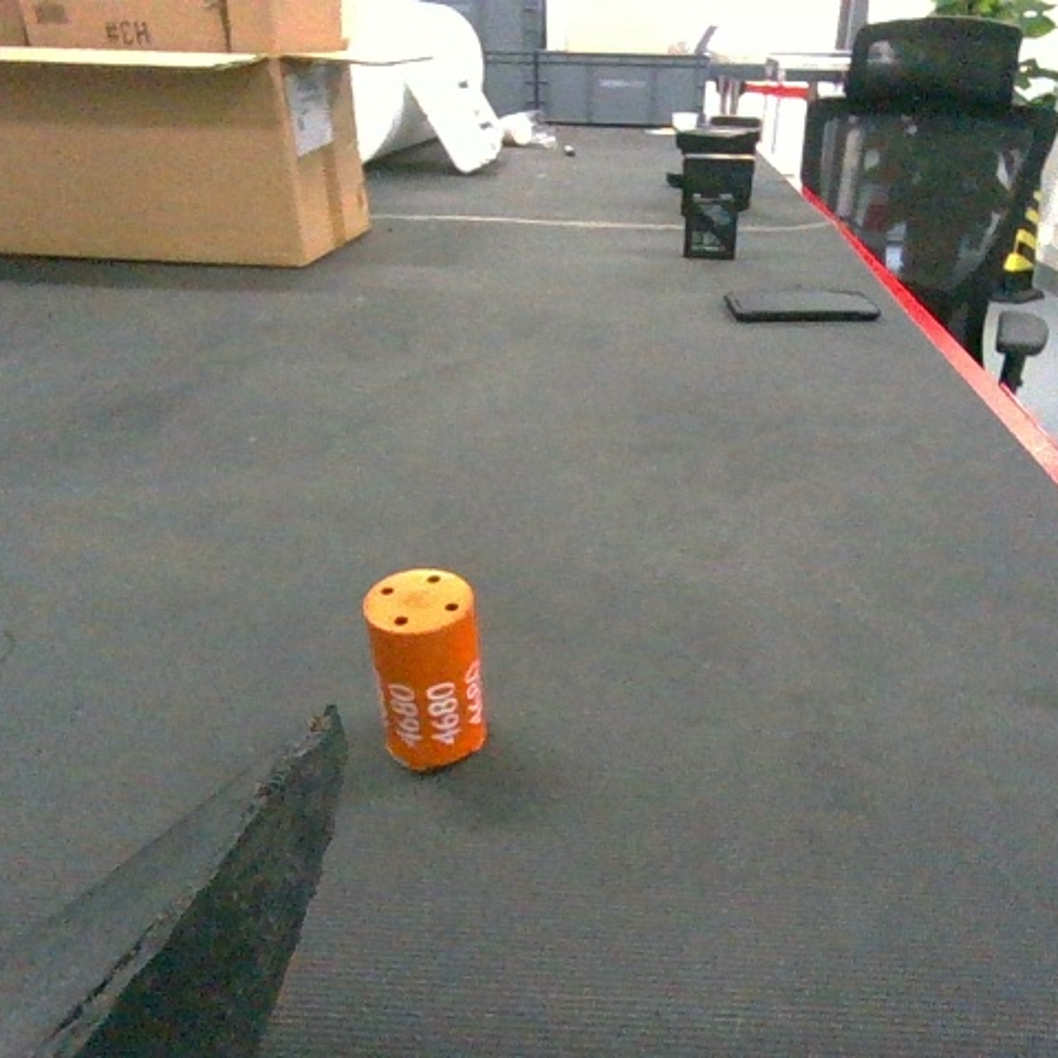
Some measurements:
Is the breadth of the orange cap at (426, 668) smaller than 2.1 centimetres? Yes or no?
no

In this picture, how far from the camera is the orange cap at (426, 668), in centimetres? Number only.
36.0

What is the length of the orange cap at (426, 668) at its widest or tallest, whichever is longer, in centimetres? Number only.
8.9

